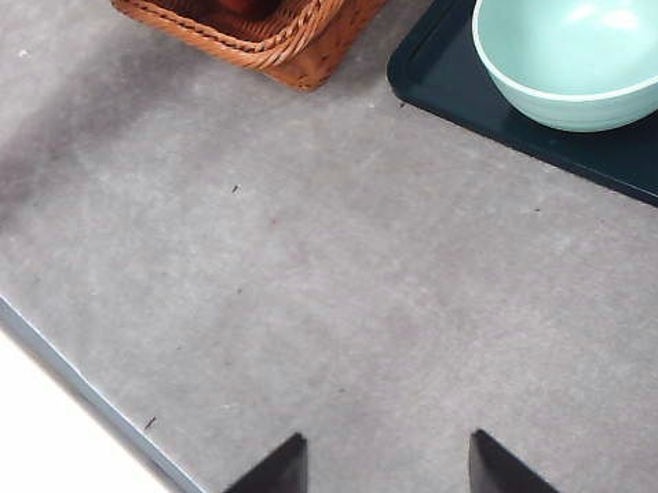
Input: Estimate the left/right move needed to align the gripper with the basket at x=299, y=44. Use m. Roughly is fine.
Output: left: 0.05
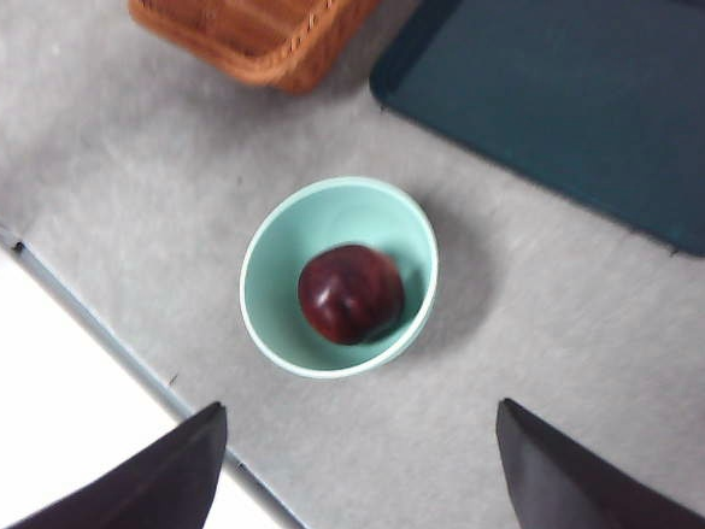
Input: Estimate the left/right move needed to align the gripper with the wicker basket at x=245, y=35. Use m. Roughly is fine.
Output: left: 0.10
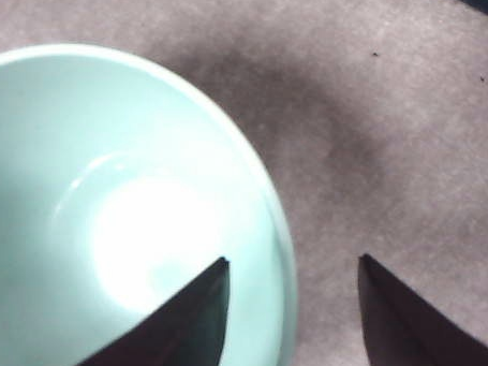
Input: Estimate the left/right move needed to align the gripper with the teal bowl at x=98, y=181. Use m. Roughly is fine.
Output: left: 0.07
